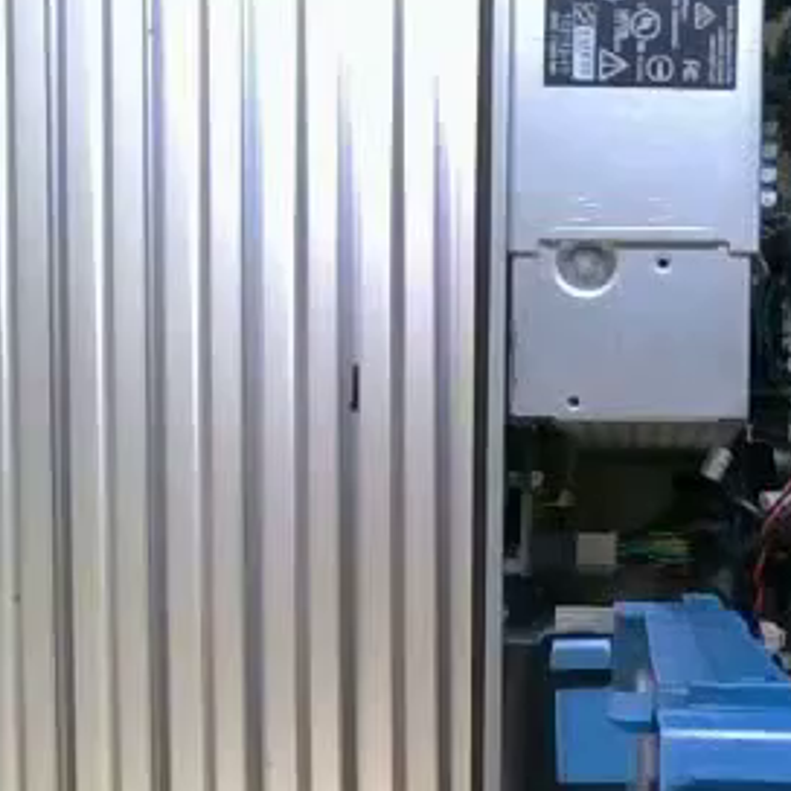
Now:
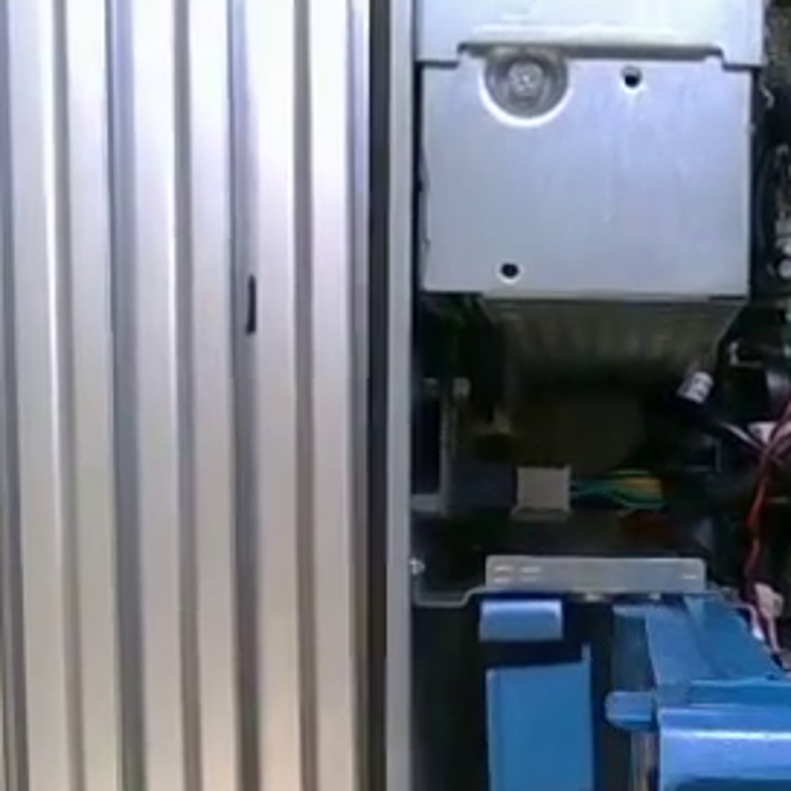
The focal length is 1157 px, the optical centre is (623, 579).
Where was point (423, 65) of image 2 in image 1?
[513, 254]
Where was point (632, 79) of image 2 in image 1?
[663, 263]
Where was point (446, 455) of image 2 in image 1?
[525, 530]
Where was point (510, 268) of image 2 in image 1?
[574, 400]
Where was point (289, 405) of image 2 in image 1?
[385, 471]
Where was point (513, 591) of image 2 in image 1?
[575, 632]
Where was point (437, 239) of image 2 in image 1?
[522, 379]
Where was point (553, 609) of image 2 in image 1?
[604, 645]
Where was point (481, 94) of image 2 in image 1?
[554, 274]
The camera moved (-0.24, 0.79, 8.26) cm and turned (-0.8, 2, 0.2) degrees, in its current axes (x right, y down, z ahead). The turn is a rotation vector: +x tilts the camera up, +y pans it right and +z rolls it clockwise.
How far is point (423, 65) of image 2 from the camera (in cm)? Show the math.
In image 1: (513, 254)
Lens distortion: small
With the camera's turn undone = (513, 254) rotated by (0.8, -2, -0.2) degrees = (470, 236)
Parallax in y = 236 - 65 = 171 px
Pixels from centre = 236 - 579 = -343 px
Depth = (focal length * move down - pixels from centre * move ahead) / parallax = (1157 * 0.79 - (-343) * 8.26) / 171 = (914.03 - (-2833.18)) / 171 = 3747.21 / 171 = 21.9 cm
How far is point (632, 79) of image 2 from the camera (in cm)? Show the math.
In image 1: (663, 263)
Lens distortion: small
With the camera's turn undone = (663, 263) rotated by (0.8, -2, -0.2) degrees = (622, 246)
Parallax in y = 246 - 79 = 167 px
Pixels from centre = 246 - 579 = -333 px
Depth = (focal length * move down - pixels from centre * move ahead) / parallax = (1157 * 0.79 - (-333) * 8.26) / 167 = (914.03 - (-2750.58)) / 167 = 3664.61 / 167 = 21.9 cm
